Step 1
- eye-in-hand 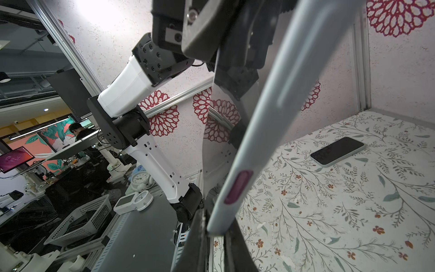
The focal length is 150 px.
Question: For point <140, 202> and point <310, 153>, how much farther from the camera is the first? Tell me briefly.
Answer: Approximately 5.9 inches.

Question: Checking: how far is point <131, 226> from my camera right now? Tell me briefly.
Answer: Looks like 26.7 inches.

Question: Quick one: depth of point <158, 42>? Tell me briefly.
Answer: Around 4.8 inches.

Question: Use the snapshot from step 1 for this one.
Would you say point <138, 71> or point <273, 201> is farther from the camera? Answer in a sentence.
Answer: That would be point <273, 201>.

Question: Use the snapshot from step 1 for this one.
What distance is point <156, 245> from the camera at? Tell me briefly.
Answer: 20.9 inches.

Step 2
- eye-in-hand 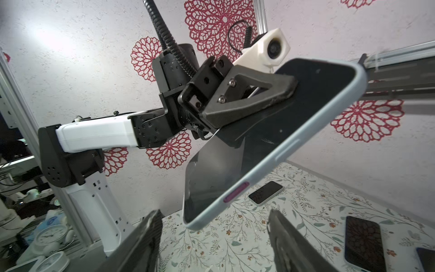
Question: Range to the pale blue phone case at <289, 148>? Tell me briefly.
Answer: Around 3.5 inches.

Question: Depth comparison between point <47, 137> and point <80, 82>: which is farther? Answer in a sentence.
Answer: It would be point <80, 82>.

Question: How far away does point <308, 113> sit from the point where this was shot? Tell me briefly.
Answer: Roughly 3.5 inches from the viewpoint.

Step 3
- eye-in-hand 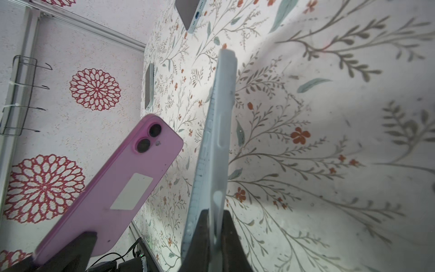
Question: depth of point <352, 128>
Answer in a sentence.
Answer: I'd estimate 3.9 inches.

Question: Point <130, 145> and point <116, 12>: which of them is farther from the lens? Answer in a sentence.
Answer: Point <116, 12> lies farther out.

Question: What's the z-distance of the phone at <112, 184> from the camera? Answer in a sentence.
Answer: Its depth is about 5.7 inches.

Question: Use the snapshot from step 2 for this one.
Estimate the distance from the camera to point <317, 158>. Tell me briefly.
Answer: Estimated at 27.8 inches.

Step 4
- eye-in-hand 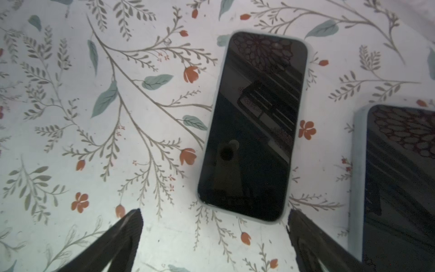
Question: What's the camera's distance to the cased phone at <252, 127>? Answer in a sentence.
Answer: That's 5.1 inches.

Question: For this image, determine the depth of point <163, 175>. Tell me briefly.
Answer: Estimated at 5.4 inches.

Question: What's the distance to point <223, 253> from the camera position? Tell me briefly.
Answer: 5.0 inches from the camera.

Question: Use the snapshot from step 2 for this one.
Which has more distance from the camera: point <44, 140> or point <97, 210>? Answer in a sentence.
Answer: Point <97, 210> is deeper.

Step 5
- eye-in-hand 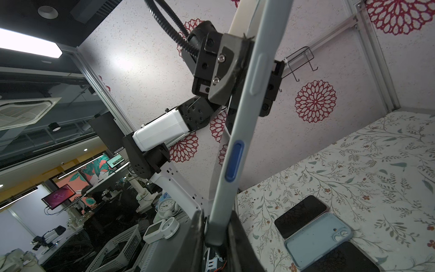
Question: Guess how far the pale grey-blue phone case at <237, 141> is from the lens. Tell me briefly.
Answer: Maybe 2.9 inches.

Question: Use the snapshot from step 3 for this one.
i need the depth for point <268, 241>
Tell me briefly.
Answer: Maybe 5.5 inches.

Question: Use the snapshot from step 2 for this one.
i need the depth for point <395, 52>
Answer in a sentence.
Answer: It's 14.8 inches away.

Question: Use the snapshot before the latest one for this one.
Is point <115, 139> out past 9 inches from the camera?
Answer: No.

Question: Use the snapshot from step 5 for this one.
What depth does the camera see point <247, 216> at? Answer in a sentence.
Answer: Its depth is about 22.5 inches.

